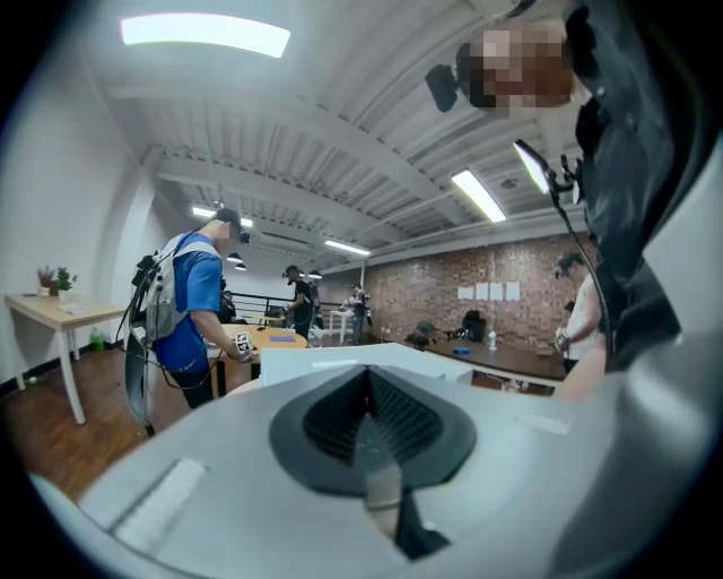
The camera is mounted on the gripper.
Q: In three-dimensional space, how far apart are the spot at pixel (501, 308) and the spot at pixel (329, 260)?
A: About 4.50 m.
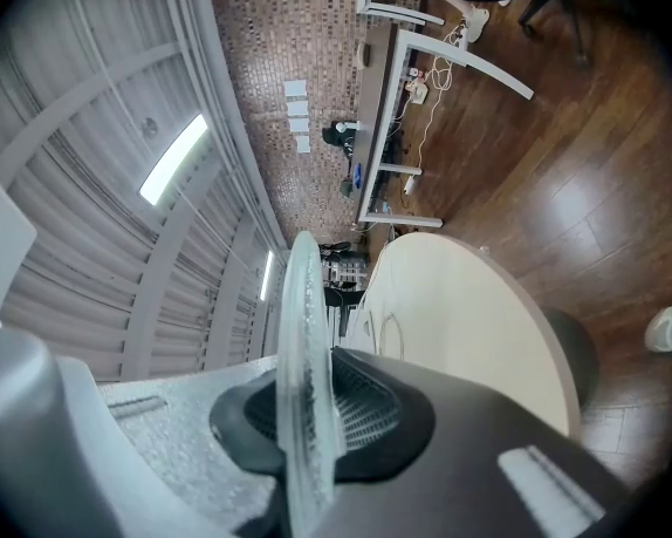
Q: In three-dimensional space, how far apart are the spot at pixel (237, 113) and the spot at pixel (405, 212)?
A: About 2.65 m.
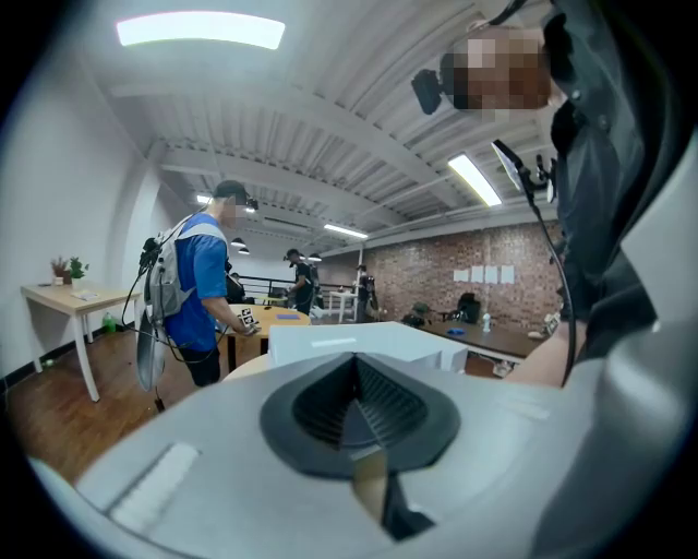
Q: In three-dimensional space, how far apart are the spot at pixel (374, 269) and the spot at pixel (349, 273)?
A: About 0.80 m.
